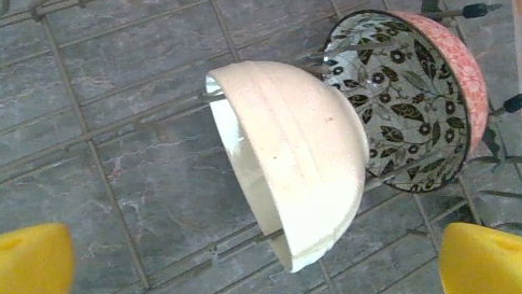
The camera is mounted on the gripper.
To be centred horizontally in the shot, must the leaf-print bowl at <415, 88> move to the right or to the left?
left
i need to know: does the leaf-print bowl at <415, 88> go farther from the camera or closer to the camera when it's moved to the white bowl at <293, 137>?
closer
To bring the leaf-print bowl at <415, 88> to the white bowl at <293, 137>, should the robot move it toward the left or the right side of the image?
left
If someone slid the leaf-print bowl at <415, 88> over to the white bowl at <293, 137>, would it travel up or down in the frame?
down
